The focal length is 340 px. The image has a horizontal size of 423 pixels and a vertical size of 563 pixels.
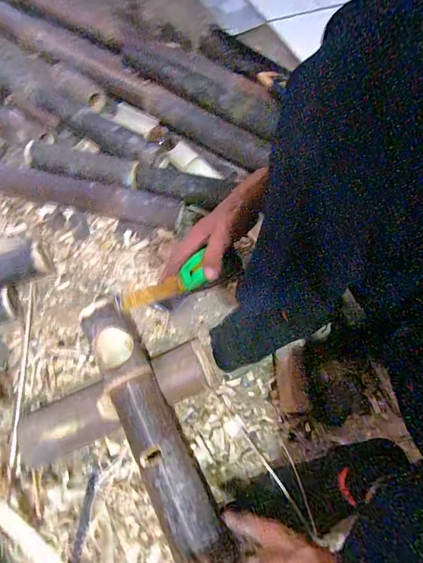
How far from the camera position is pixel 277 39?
0.932 metres

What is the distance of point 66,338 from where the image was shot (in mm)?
602

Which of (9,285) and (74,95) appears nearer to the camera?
(9,285)

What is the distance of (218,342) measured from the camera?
0.629 meters

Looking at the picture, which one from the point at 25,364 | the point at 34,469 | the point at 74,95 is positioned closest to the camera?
the point at 34,469

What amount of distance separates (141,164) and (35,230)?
26.5 cm

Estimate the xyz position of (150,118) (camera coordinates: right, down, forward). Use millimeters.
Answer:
(-149, -402, 790)

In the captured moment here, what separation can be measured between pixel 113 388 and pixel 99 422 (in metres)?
0.063

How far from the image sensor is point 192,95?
0.731m

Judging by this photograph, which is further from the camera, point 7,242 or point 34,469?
point 7,242

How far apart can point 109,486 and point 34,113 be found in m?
0.784

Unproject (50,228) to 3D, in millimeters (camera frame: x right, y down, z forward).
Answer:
(-342, -113, 684)

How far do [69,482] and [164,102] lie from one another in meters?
0.779

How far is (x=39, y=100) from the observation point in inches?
29.35

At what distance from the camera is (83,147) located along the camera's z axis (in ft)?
2.402

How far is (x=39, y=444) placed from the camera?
48.4 centimetres

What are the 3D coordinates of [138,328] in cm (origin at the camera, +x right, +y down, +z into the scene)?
(-13.4, 8.4, 61.5)

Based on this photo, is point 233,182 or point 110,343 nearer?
point 110,343

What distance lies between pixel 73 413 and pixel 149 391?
0.436 feet

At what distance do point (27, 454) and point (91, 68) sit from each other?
2.756ft

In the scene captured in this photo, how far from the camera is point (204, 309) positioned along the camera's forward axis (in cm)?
64.5

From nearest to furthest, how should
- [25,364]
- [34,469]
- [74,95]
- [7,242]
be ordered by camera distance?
[34,469] → [25,364] → [7,242] → [74,95]

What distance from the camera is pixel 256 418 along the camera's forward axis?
22.73 inches
